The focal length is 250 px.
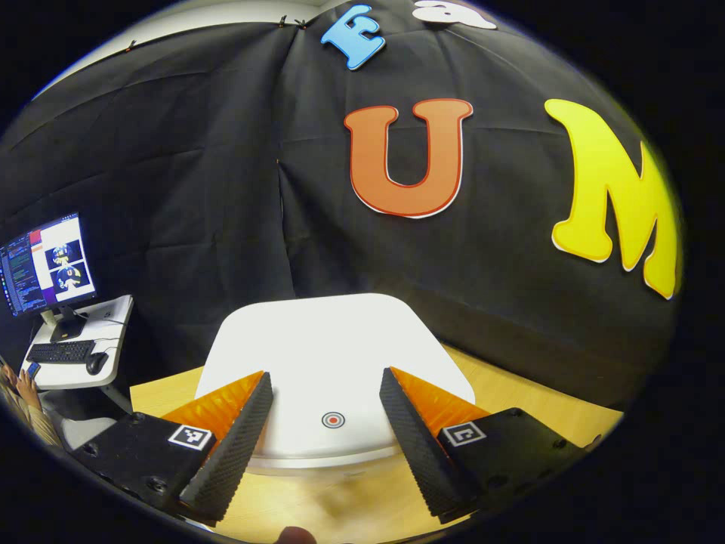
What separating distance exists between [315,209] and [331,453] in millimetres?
631

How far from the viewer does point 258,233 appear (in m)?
0.70

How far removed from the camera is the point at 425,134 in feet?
1.27

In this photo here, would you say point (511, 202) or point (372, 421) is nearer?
point (372, 421)

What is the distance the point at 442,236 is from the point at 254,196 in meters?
0.55

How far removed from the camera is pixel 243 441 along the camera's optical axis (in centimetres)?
7.1

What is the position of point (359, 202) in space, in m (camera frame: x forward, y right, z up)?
(0.537, -0.003, 0.181)

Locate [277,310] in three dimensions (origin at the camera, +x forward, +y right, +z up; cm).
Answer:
(22.3, -8.2, -4.3)

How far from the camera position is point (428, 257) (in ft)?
1.54

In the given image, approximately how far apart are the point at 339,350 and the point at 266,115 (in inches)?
30.24

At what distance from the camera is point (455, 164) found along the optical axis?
1.218 ft

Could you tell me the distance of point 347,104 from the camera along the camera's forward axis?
0.47 meters

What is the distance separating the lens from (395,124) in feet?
1.37

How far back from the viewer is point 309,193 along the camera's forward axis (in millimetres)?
619

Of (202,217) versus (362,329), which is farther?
(202,217)

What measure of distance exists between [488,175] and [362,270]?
0.40 m

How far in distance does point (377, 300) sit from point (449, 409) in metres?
0.16

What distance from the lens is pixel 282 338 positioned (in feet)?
0.61

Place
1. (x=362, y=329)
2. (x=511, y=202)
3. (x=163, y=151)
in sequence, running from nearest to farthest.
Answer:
(x=362, y=329) < (x=511, y=202) < (x=163, y=151)

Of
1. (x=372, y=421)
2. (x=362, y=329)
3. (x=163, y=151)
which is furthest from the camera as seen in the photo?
(x=163, y=151)

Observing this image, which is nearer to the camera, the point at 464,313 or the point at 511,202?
the point at 511,202

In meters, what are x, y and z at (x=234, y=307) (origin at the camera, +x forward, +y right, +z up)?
(0.762, -0.450, -0.144)

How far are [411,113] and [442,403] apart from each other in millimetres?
524
